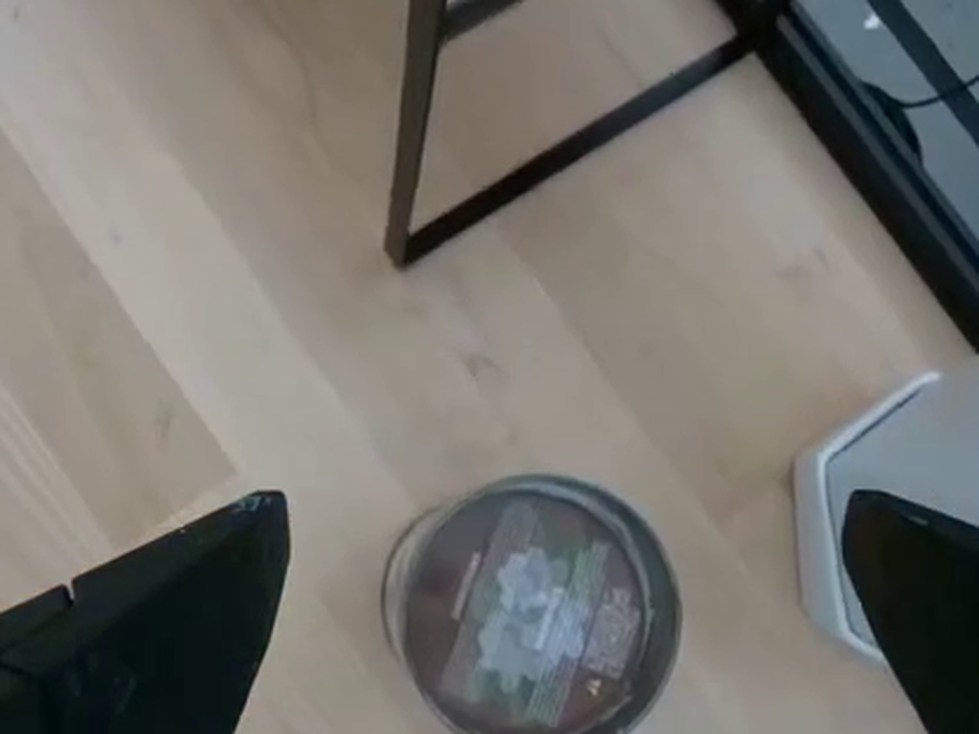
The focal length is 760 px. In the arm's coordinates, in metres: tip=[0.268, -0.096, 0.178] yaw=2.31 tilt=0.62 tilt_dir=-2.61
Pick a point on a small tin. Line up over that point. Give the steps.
Small tin: pixel (533, 615)
Where the gripper would land: (472, 551)
Error right in the image ≈ 0.017 m
Error up in the image ≈ -0.017 m
Image right, in the arm's axes = (cos(yaw), sin(yaw)) = (cos(2.31), sin(2.31)) = (-0.674, 0.739)
Image up, in the arm's axes = (-sin(yaw), cos(yaw)) = (-0.739, -0.674)
Move = error right × image right + error up × image up = 0.017 × (-0.674, 0.739) + (-0.017) × (-0.739, -0.674) = (0.001, 0.024) m
Target = tip + move = (0.268, -0.096) + (0.001, 0.024) = (0.269, -0.072) m
Length of the move = √(0.001² + 0.024²) = 0.024 m
Already lined up (within 0.02 m)? 0.024 ≥ 0.02, so no
